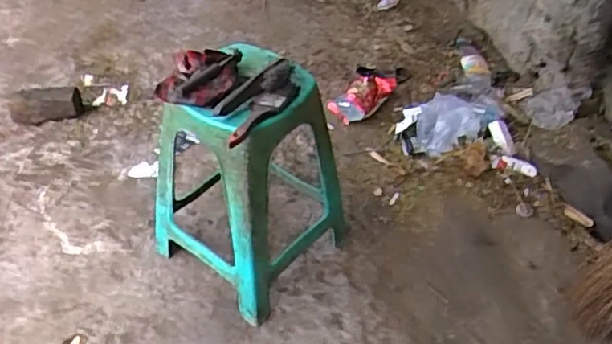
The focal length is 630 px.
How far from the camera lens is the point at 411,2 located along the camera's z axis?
2.247m

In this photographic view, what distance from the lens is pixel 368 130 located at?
5.857 feet

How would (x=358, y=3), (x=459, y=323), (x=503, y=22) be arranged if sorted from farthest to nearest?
(x=358, y=3) > (x=503, y=22) > (x=459, y=323)

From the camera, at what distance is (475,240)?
1.510 m

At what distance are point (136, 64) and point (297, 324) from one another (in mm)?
1084

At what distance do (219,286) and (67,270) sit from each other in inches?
13.86

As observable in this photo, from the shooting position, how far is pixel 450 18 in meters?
2.154

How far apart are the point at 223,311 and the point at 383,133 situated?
2.283 ft

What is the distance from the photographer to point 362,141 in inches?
69.67

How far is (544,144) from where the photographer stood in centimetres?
161.7

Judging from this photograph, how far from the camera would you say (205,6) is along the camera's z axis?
2278 millimetres

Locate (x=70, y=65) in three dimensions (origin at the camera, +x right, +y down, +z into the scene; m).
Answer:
(-0.772, -0.349, 2.078)

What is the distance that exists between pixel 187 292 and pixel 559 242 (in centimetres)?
88.5

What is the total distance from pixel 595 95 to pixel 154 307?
1271 mm

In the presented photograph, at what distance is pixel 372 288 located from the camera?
55.07 inches

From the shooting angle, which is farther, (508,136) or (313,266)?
(508,136)

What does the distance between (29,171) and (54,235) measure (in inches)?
13.45

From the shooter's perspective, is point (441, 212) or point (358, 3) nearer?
point (441, 212)

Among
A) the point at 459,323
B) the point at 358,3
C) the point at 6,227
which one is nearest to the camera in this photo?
the point at 459,323

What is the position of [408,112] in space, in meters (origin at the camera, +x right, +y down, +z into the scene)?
(0.284, -0.164, 1.761)

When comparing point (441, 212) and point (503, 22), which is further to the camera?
point (503, 22)

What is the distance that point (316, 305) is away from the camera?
138.8cm

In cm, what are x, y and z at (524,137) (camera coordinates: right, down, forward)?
(58.0, -9.1, 168.2)
